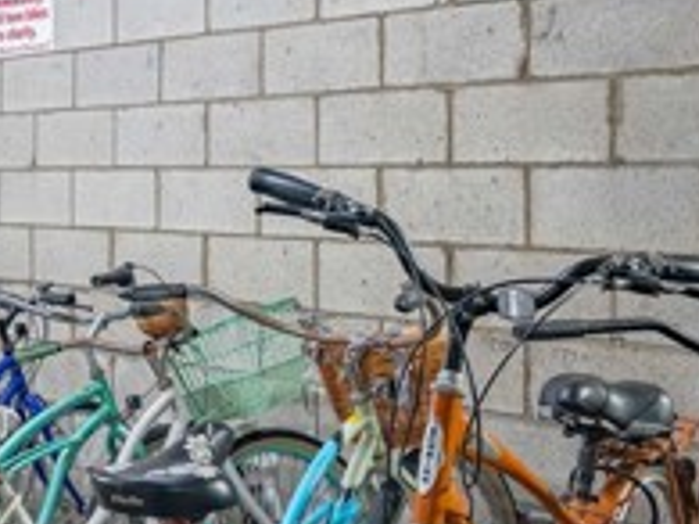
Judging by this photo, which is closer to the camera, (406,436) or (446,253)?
(406,436)

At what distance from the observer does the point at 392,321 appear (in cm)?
302

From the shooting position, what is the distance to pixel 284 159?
3.24 m

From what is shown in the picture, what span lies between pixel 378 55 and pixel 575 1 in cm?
53

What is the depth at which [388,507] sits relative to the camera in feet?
5.97

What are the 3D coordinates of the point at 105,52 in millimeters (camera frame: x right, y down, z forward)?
(-772, -657, 3699)

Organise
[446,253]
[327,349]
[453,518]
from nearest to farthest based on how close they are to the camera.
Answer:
[453,518], [327,349], [446,253]

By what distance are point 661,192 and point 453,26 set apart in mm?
654

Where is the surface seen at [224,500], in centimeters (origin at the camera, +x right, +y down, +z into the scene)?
(-19, 36, 177)

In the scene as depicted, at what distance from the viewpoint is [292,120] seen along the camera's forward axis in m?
3.25

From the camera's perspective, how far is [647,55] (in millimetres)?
2666

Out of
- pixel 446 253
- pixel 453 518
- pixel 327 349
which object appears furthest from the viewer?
pixel 446 253

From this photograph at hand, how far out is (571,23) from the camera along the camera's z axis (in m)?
2.76

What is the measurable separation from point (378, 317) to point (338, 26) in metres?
0.77

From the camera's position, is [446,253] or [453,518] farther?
[446,253]

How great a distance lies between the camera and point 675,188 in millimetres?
2633

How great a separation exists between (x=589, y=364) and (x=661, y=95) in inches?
23.9

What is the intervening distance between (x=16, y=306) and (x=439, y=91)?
3.91ft

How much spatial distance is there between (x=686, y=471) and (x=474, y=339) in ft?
2.16

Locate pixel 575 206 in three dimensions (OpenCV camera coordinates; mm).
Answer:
(493, -120, 2746)

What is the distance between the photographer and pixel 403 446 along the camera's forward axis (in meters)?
1.89

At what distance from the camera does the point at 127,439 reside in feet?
8.05
